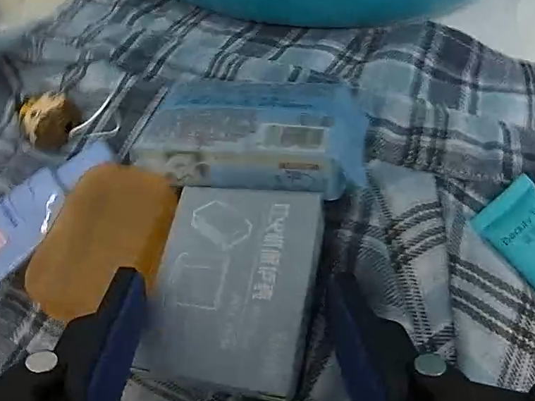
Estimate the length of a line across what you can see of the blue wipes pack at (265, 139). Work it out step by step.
Actual span: about 8.2 cm
Edge pixels: (138, 136), (365, 142)
Span in pixels = sqrt((365 - 138)^2 + (142 - 136)^2) = 227 px
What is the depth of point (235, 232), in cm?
12.6
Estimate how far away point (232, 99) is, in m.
0.159
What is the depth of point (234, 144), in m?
0.144
